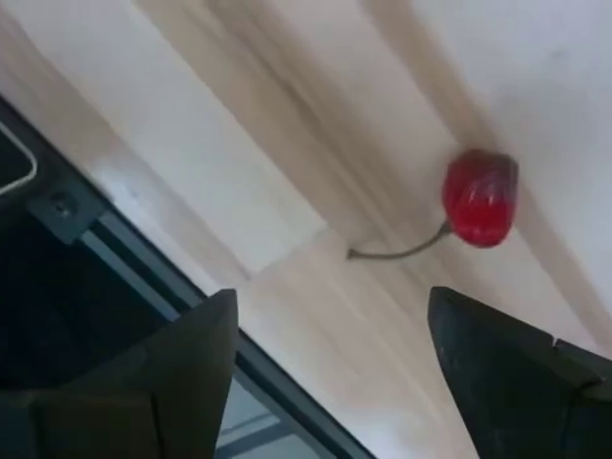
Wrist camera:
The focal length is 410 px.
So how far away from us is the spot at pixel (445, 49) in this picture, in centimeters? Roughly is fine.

10 centimeters

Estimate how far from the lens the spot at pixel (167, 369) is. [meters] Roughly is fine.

0.06 meters

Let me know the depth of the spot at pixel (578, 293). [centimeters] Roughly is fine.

13 centimeters

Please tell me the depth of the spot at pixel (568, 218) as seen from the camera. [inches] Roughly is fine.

5 inches

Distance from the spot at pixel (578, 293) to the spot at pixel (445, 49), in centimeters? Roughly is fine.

8 centimeters

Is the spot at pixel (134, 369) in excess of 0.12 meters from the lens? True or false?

False

